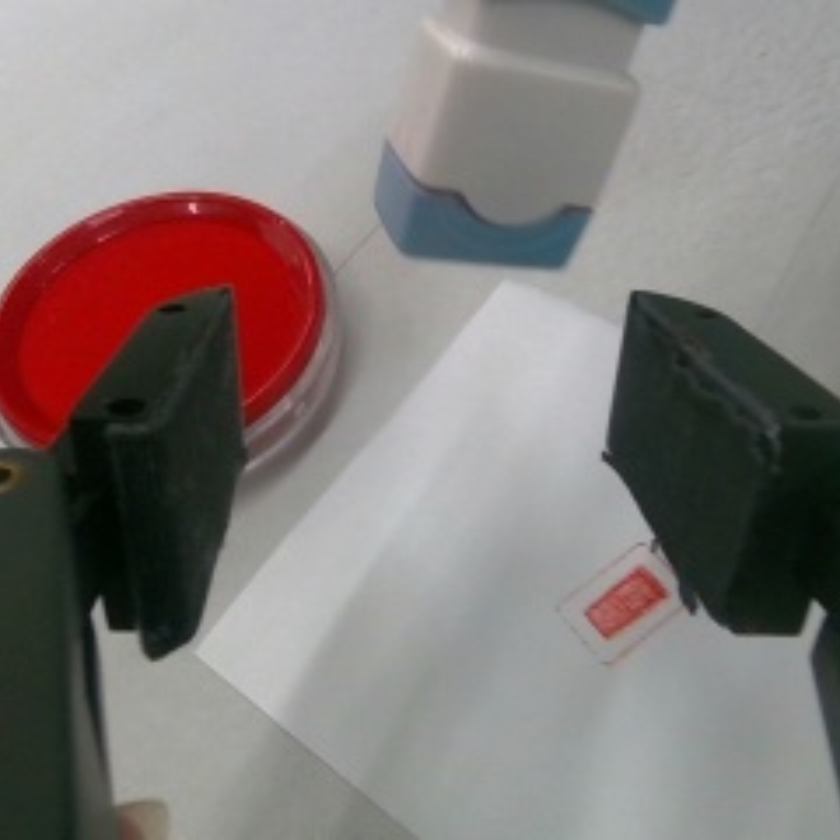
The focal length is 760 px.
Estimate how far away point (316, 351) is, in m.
0.16
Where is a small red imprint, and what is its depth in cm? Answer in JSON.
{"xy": [638, 593], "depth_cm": 13.8}
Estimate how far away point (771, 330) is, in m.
0.17
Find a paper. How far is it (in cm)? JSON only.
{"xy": [397, 638], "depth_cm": 13.7}
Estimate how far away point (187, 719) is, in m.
0.13
